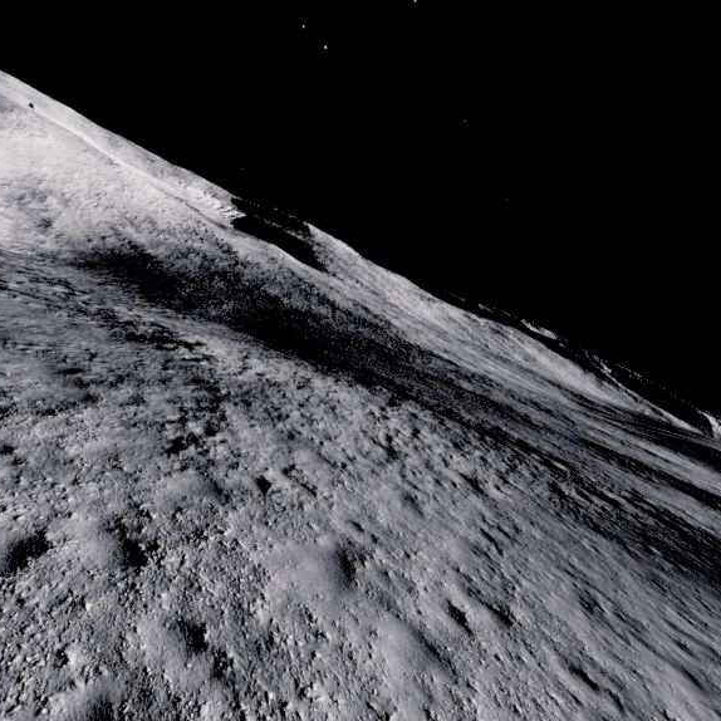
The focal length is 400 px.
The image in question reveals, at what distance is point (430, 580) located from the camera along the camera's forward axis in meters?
6.90

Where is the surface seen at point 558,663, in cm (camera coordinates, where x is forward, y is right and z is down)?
(612, 301, 464)

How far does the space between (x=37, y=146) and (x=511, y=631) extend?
354ft

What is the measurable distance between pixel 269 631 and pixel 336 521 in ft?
10.5

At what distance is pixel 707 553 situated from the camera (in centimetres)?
1591

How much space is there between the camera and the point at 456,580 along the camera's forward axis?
7285 millimetres

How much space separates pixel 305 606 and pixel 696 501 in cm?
3055

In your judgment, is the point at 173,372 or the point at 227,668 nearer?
the point at 227,668

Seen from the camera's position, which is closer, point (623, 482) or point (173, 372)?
point (173, 372)

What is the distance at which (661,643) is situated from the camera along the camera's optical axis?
320 inches

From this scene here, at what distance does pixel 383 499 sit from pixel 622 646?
516 centimetres

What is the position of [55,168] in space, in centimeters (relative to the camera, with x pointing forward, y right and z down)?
(7795, -5994, -3742)

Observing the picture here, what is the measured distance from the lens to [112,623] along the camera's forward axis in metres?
3.72

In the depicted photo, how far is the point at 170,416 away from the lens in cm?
941

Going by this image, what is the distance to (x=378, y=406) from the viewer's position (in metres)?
22.6

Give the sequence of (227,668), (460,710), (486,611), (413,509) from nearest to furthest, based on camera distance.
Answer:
(227,668), (460,710), (486,611), (413,509)

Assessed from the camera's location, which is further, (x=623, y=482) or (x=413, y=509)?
(x=623, y=482)

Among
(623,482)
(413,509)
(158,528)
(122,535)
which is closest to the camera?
(122,535)

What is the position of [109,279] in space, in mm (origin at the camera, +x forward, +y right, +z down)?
(50827, -32240, -10273)

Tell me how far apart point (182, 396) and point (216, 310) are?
4522 cm

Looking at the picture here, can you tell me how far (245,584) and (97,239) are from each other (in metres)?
79.9

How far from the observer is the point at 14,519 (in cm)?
446

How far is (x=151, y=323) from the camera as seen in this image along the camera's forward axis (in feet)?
85.0
